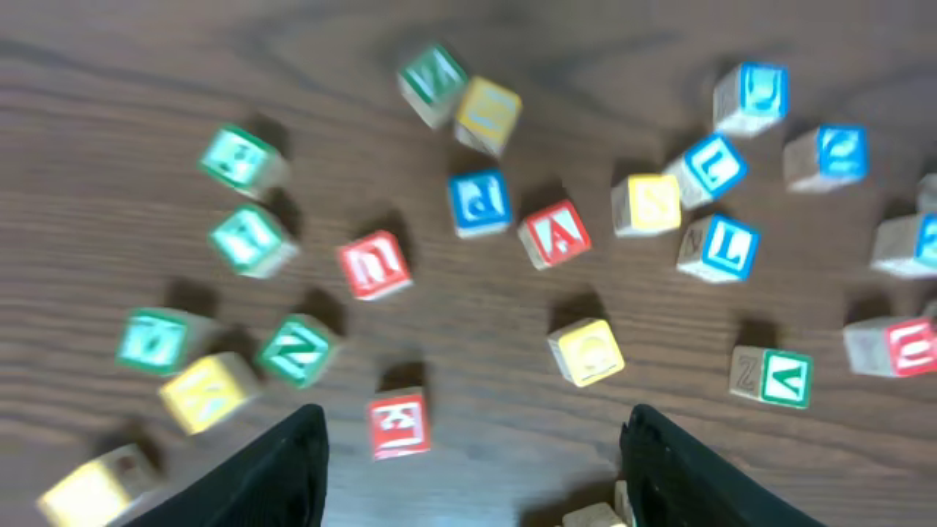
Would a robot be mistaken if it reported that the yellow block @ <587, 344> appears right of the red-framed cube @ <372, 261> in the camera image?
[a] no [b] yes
a

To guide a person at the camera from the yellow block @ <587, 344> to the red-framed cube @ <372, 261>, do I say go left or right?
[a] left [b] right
a

